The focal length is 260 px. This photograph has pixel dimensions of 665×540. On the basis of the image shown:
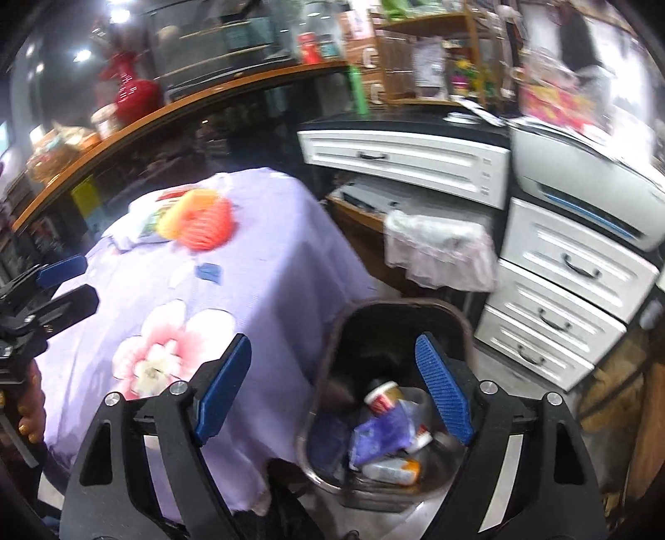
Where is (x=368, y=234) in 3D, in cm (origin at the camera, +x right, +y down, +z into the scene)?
(14.0, -13.5, 99.6)

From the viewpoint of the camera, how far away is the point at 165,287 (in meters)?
0.265

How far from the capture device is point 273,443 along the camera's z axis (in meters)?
0.234

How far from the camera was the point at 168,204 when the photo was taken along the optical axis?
1.168ft

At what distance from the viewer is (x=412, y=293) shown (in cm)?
101.7

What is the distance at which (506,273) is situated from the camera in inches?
22.01

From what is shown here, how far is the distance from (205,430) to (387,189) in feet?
3.216

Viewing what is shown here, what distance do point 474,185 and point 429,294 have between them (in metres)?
0.533

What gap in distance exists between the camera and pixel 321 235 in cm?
39.6

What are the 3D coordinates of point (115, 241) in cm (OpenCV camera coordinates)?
(-43.6, -5.4, 37.3)

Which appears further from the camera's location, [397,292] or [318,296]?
[397,292]

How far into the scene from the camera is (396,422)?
0.392 metres

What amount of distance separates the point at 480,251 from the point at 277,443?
1.969 feet

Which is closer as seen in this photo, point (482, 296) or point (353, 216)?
point (482, 296)

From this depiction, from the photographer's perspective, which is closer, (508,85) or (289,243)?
(289,243)

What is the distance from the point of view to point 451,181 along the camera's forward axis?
1.841 ft

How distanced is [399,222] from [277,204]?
0.493 m

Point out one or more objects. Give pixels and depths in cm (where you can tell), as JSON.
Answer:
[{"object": "cup", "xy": [385, 399], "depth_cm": 48.3}, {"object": "clear liner", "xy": [441, 254]}, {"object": "black trash bin", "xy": [336, 334], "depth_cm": 37.2}, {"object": "bottle", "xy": [393, 472], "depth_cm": 36.6}, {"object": "purple wrapper", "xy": [382, 432], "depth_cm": 40.2}]
